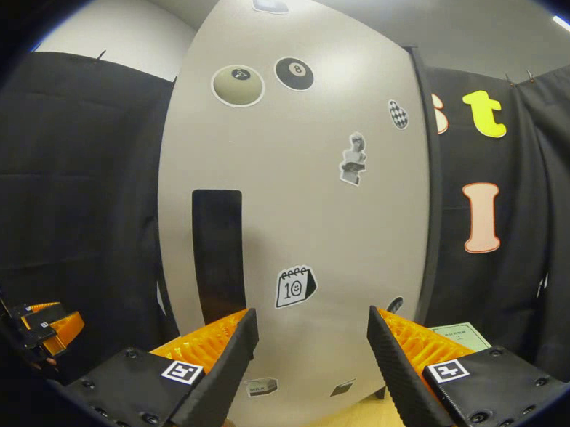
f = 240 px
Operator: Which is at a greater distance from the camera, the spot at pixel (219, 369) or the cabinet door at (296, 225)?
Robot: cabinet door at (296, 225)
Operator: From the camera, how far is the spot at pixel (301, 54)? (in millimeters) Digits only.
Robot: 177
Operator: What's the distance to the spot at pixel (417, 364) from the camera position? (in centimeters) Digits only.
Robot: 6.7
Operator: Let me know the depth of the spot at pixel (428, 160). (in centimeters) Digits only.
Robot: 28.5
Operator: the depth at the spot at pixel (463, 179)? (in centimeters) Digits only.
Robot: 61.9
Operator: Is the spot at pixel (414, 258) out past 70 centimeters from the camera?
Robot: no
